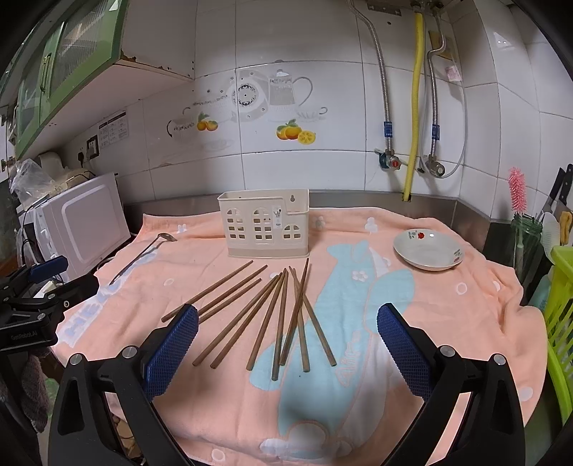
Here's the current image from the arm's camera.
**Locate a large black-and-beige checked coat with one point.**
There isn't a large black-and-beige checked coat in this view.

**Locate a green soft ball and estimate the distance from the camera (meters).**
This photo doesn't show any green soft ball.

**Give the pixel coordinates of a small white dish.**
(427, 250)

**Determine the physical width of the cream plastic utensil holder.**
Around 0.190 m across.

